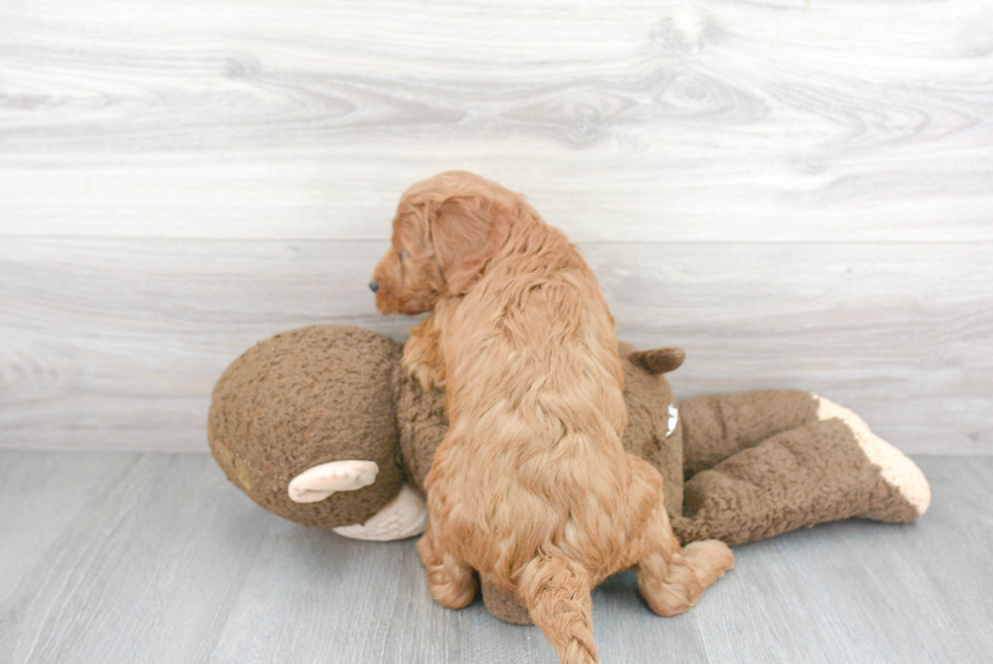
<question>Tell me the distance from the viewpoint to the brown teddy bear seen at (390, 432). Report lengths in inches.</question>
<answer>26.4in, roughly.</answer>
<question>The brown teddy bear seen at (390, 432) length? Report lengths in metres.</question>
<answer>About 0.570m.</answer>
